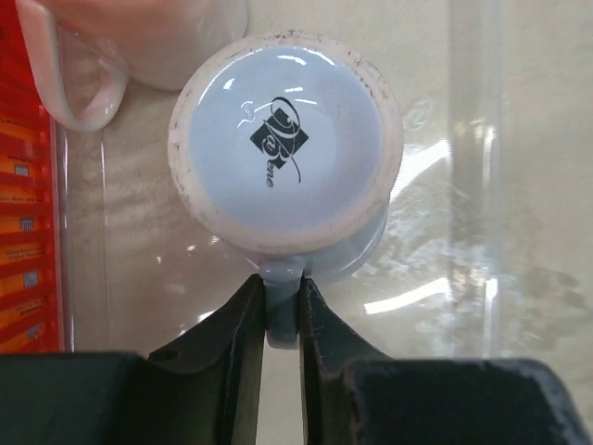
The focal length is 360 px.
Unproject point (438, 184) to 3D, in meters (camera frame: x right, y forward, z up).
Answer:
(0.080, 0.212, 0.024)

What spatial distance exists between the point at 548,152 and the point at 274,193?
19.2cm

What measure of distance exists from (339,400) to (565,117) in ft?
0.794

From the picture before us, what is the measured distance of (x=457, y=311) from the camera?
215 mm

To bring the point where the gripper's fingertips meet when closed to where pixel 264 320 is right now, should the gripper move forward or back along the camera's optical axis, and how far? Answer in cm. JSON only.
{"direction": "back", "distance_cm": 2.1}

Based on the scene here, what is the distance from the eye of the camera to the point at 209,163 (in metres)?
0.097

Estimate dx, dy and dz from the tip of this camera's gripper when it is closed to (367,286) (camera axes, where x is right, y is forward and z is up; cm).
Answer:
(4.7, 6.7, -1.2)

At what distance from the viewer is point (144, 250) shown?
21.6cm

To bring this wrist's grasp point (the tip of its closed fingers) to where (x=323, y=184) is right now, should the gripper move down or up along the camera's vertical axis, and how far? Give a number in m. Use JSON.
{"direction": "up", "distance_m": 0.036}

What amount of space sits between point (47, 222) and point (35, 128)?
5.1cm

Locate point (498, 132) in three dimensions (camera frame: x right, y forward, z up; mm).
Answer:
(115, 210, 55)

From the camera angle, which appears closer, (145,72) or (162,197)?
(145,72)

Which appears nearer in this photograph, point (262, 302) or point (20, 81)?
point (262, 302)

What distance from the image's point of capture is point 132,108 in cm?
21.3

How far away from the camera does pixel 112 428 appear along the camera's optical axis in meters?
0.032

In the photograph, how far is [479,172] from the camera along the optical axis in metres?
0.211

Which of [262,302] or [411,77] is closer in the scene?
[262,302]

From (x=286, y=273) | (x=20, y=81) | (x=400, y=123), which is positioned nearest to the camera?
(x=400, y=123)

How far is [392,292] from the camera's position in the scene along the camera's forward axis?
215 millimetres

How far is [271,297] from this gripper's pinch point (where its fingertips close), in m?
0.025

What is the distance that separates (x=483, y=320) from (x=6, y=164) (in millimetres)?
266

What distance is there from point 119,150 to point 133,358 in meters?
0.209

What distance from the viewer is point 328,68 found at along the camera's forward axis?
9.7 centimetres

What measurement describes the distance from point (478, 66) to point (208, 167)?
186 mm

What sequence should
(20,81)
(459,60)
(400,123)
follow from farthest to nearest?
(459,60)
(20,81)
(400,123)

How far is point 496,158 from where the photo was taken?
21.0 cm

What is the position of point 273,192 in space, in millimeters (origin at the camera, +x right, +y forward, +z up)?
(-8, 98, 9)
